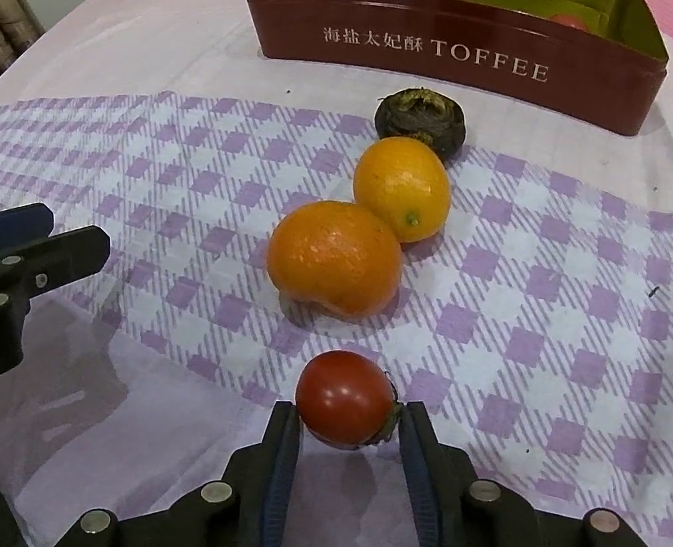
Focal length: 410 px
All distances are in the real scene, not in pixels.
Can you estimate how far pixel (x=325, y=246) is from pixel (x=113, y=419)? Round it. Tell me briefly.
Close to 11 centimeters.
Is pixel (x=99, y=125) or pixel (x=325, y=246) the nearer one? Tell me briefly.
Pixel (x=325, y=246), by the look of it.
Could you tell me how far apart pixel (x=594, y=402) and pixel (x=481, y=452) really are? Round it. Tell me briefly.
Best guess: 4 centimeters.
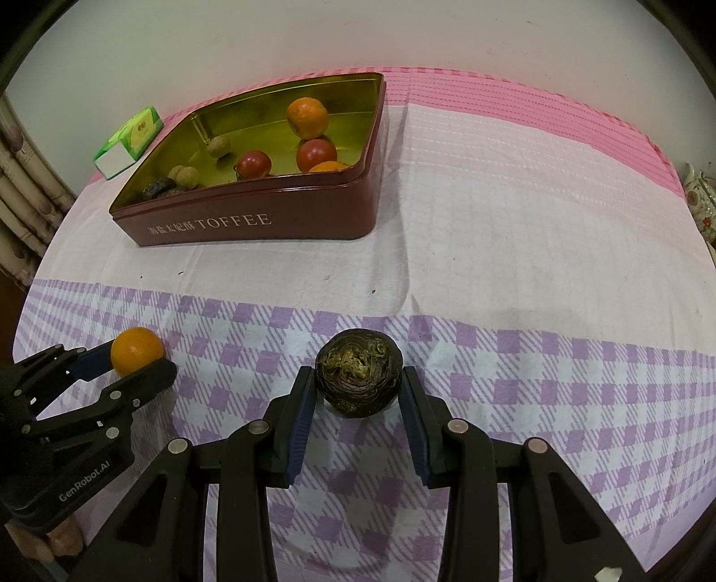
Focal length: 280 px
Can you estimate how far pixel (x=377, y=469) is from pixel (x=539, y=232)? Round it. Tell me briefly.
Close to 18 centimeters.
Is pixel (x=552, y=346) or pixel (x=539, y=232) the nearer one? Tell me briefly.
Pixel (x=552, y=346), by the look of it.
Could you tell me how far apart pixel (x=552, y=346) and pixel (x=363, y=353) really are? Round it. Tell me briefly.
Best guess: 11 centimeters.
